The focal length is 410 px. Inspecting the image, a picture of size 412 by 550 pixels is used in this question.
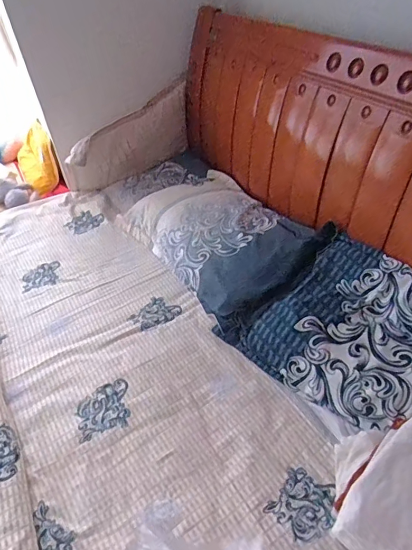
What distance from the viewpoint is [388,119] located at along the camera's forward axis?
996 mm

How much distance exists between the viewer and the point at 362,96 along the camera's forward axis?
3.374ft

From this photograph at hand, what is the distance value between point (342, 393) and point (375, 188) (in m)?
0.604

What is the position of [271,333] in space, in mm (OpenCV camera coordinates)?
(169, 150, 1068)

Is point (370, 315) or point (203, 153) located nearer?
point (370, 315)

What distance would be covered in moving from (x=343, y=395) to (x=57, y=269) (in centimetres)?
102.1

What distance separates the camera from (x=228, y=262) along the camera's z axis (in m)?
1.226

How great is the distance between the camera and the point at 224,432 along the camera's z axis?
949 millimetres

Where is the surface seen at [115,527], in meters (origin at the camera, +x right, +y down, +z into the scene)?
(-0.174, 0.488, 0.803)

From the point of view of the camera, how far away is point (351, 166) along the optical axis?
4.062 feet

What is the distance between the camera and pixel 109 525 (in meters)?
0.808

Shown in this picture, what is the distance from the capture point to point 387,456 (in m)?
0.739

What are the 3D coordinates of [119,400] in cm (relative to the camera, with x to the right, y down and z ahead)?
(-20.9, 30.0, 99.7)

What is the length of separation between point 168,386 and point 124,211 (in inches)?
34.77

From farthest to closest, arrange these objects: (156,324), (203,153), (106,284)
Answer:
(203,153) > (106,284) > (156,324)

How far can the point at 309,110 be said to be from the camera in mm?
1260

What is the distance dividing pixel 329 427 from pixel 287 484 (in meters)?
0.165

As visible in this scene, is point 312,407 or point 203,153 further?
point 203,153

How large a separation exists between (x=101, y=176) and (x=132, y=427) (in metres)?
1.140

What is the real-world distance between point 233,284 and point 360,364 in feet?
1.283

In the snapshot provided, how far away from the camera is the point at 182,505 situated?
823mm

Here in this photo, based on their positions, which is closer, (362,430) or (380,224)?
(362,430)

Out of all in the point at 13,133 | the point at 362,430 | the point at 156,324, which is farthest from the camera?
the point at 13,133
